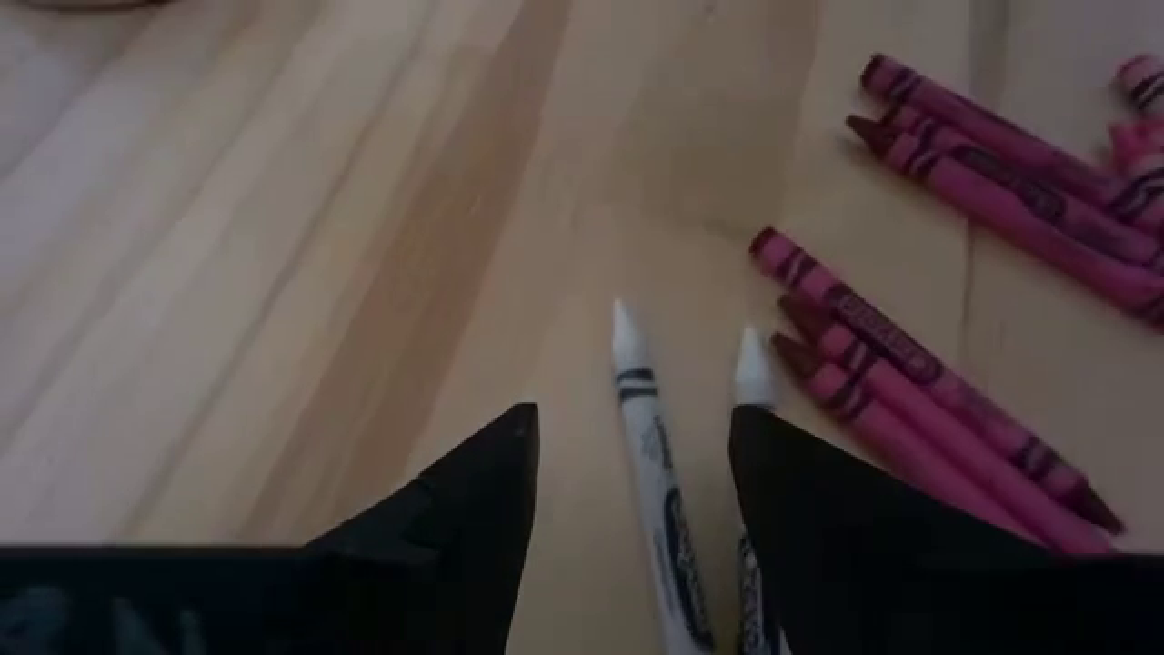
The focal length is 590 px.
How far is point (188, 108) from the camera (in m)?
0.175
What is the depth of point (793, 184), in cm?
15.6
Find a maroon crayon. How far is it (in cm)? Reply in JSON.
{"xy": [1008, 201], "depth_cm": 14.2}
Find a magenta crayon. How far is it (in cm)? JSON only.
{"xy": [782, 257], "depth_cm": 13.8}
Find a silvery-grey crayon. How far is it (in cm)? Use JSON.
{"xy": [684, 619], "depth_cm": 11.1}
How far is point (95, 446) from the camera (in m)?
0.130
